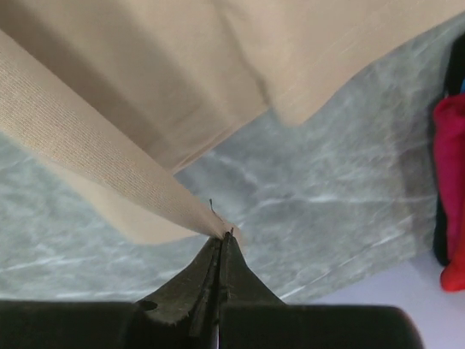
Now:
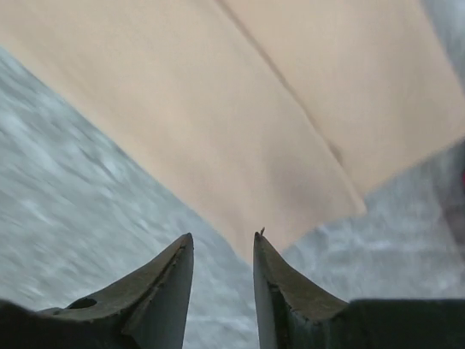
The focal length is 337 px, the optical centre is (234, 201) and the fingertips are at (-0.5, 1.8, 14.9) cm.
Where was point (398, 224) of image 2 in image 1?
[346, 172]
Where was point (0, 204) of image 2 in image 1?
out of view
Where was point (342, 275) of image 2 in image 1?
[275, 234]
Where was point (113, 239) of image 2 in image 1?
out of view
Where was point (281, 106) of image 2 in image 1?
out of view
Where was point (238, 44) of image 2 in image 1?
out of view
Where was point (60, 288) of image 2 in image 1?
out of view
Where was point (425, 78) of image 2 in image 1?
out of view
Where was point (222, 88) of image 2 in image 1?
out of view
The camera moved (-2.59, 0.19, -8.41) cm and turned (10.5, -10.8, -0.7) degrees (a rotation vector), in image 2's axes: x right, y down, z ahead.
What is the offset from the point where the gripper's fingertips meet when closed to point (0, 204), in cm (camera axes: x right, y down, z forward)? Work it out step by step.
In image 1: out of view, so can't triangulate
Estimated depth ≈ 26.5 cm
Right of the camera ≈ -18.6 cm
Down from the camera ≈ 0.3 cm
From the fingertips = (right, down, depth) - fingertips = (-18.6, 0.3, 26.5) - (-0.5, 1.8, 14.9) = (-18.1, -1.5, 11.6) cm
Between the fingers? no
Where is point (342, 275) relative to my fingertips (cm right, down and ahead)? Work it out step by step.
In image 1: (275, 234)
Lens distortion: small
Without the rotation = (275, 234) rotated by (-10.5, 10.8, 0.7) degrees = (344, 302)
Shift in y = 302 - 275 = 27 px
Pixels from centre = 302 - 201 = 101 px
Depth = (focal length · move down - pixels from centre · move ahead) / shift = (337 · 0.19 - 101 · (-8.41)) / 27 = (64.03 - (-849.41)) / 27 = 913.44 / 27 = 33.8 cm
Right of the camera = (x - centre x) · depth / focal length = (342 - 234) · 33.8 / 337 = 10.8 cm
Down from the camera = (y - centre y) · depth / focal length = (275 - 201) · 33.8 / 337 = 7.4 cm
From the fingertips = (right, down, depth) - fingertips = (10.8, 7.4, 33.8) - (-0.5, 1.8, 14.9) = (11.3, 5.6, 18.9) cm
Between the fingers? no
